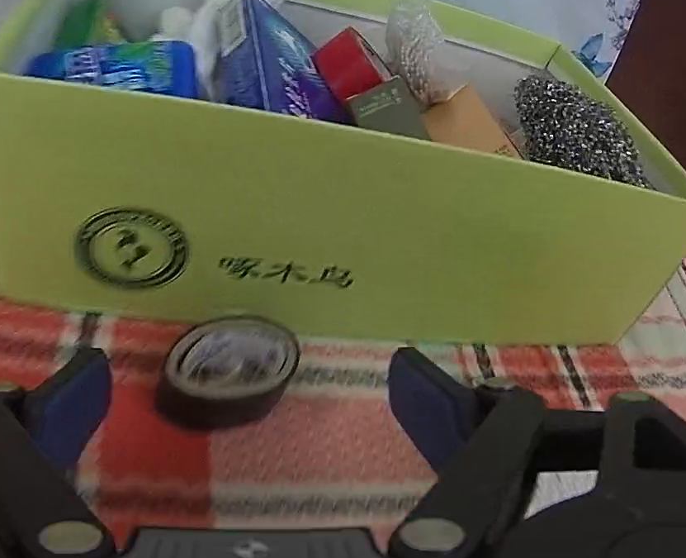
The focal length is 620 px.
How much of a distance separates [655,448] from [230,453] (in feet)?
0.420

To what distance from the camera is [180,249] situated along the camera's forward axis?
0.180 meters

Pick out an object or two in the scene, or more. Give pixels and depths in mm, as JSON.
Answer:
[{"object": "black tape roll", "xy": [231, 371], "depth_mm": 179}, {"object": "green cardboard box", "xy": [326, 221], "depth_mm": 183}]

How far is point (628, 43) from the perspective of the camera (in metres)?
0.363

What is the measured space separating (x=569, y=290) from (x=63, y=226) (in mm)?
188

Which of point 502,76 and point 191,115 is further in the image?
point 502,76

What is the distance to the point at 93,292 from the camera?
0.609 ft

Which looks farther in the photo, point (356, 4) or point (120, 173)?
point (356, 4)

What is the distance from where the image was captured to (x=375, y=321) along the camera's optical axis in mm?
224

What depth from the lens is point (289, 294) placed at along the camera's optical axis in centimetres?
20.4

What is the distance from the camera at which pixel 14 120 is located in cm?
13.7

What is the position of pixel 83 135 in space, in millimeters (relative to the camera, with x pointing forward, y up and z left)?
(145, 37, 67)

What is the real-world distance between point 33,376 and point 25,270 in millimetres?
34

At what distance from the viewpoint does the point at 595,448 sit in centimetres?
9.1

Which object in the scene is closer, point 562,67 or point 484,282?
point 484,282

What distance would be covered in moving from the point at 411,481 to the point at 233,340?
0.075m

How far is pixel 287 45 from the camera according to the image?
22.3 centimetres

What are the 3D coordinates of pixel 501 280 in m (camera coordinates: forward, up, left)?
(0.222, -0.001, -0.059)
